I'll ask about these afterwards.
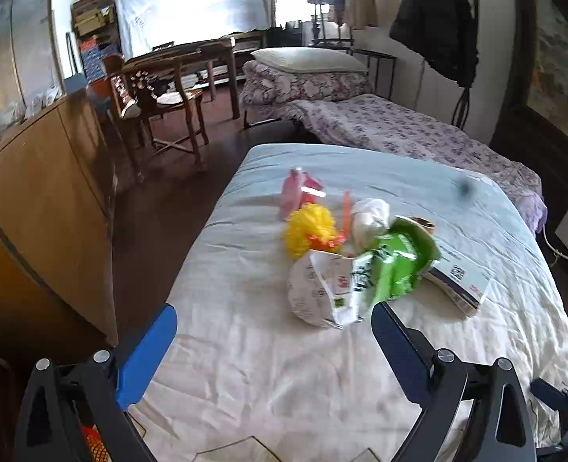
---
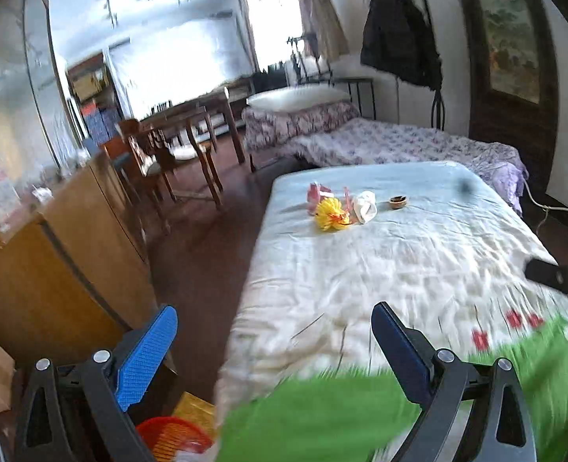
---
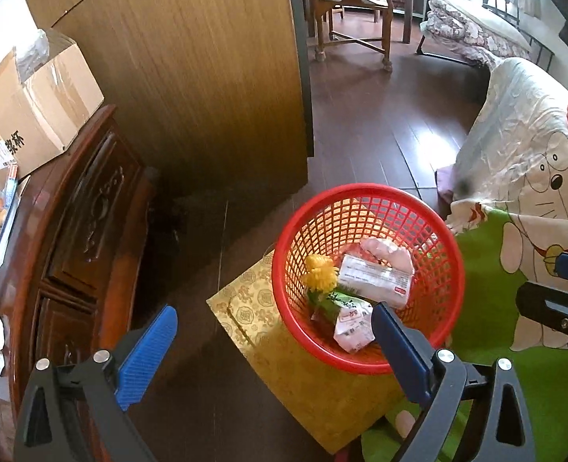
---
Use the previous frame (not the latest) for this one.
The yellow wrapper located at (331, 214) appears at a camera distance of 35 cm.
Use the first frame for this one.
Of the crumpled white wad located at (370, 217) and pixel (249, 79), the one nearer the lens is the crumpled white wad located at (370, 217).
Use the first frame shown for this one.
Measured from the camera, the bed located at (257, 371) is 14 cm away.
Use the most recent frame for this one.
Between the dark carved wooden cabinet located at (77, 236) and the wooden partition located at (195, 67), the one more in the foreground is the dark carved wooden cabinet.
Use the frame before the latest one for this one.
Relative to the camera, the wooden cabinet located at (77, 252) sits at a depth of 42 cm.
